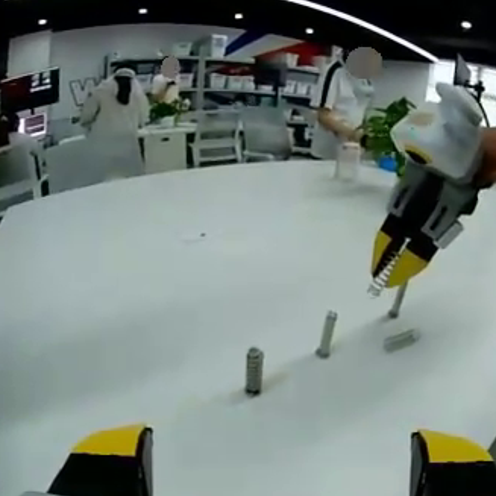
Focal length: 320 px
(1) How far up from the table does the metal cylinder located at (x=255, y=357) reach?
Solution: approx. 56mm
